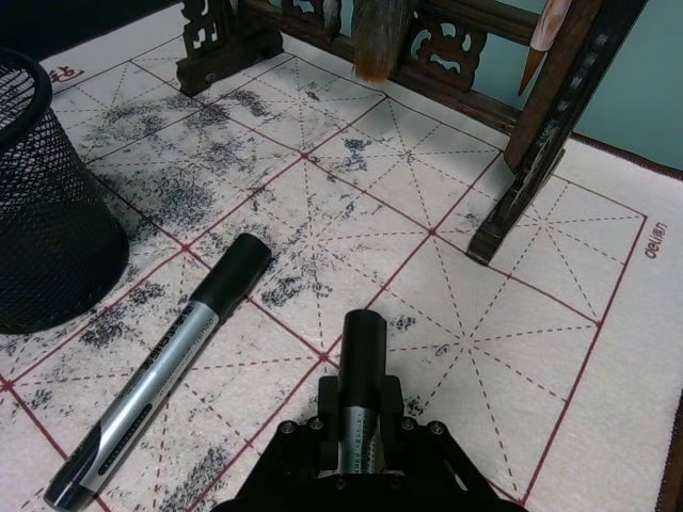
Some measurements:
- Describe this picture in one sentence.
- A black gripper holds a marker above a white mat with red grid lines and dark ink marks, with another marker lying to the left, a black mesh cup at the left edge, and a dark wooden rack with hanging brushes at the back.
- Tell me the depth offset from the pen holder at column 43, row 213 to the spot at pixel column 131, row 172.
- ~100 millimeters.
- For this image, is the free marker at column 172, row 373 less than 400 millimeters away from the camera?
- Yes.
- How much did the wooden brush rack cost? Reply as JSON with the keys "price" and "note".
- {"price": null, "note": "The photo doesn't show what the rack cost."}
